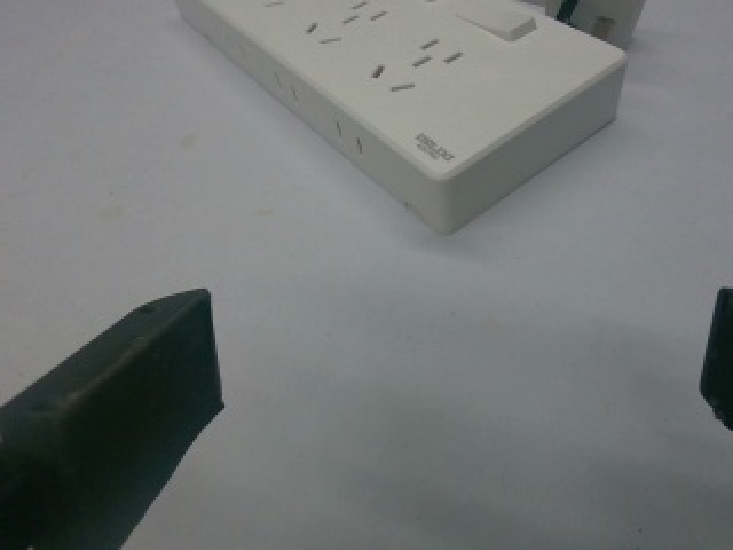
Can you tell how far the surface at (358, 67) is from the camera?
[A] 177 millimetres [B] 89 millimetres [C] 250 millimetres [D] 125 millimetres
[A] 177 millimetres

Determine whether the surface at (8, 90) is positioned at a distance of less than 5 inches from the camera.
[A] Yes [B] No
[B] No

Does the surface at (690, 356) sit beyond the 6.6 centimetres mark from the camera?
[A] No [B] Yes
[B] Yes

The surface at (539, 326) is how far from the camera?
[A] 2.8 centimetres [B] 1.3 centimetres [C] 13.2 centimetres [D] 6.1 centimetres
[C] 13.2 centimetres

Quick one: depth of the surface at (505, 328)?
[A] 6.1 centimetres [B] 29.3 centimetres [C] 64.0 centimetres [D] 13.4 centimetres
[D] 13.4 centimetres

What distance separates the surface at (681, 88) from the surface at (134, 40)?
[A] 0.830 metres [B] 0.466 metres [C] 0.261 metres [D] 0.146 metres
[C] 0.261 metres

